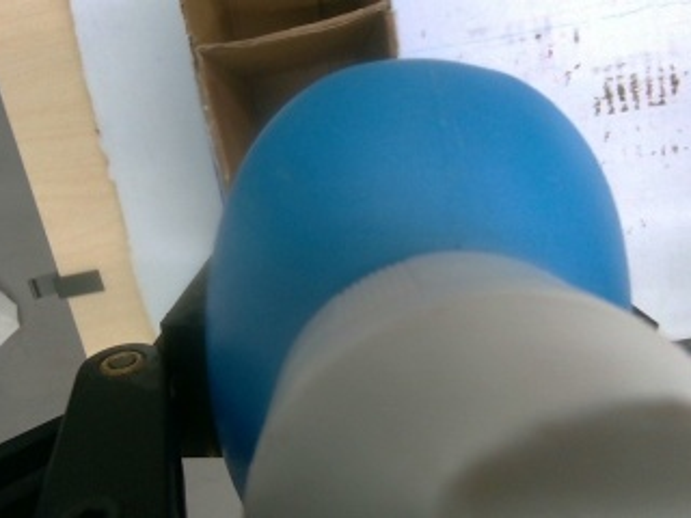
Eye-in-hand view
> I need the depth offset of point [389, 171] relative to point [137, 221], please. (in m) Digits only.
-0.332
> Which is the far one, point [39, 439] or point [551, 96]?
point [551, 96]
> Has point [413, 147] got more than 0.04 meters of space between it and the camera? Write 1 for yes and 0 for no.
1
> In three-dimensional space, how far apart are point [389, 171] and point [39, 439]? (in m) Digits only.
0.078
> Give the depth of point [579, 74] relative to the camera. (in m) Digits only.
0.392
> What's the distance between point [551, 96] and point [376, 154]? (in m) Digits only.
0.372
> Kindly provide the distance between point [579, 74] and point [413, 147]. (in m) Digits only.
0.381
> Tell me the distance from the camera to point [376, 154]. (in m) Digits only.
0.086
